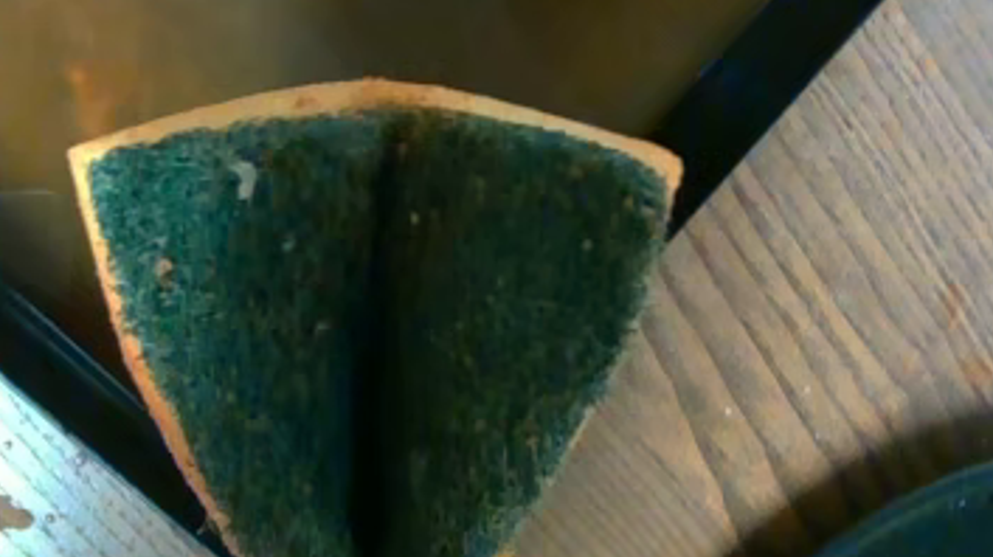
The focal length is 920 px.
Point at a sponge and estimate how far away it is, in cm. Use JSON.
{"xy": [378, 240], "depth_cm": 7.9}
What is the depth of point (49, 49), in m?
0.205
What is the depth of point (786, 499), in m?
0.273
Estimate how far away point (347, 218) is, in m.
0.077
